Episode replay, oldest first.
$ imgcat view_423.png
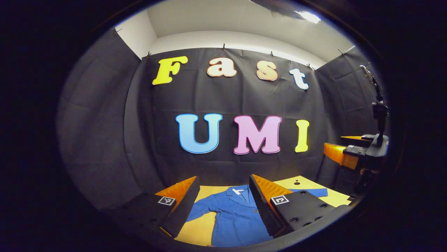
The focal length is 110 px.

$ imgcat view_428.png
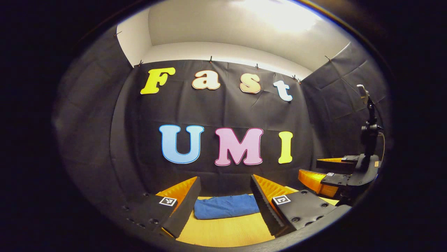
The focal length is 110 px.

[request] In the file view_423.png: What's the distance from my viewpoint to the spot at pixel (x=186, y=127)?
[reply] 767 millimeters
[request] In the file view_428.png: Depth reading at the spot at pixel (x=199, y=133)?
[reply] 748 millimeters
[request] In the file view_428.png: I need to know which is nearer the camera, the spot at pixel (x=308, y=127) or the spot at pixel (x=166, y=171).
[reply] The spot at pixel (x=166, y=171)
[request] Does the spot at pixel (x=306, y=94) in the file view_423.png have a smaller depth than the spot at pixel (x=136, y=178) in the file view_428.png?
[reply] No
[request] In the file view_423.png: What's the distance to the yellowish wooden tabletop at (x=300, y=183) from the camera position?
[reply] 628 millimeters
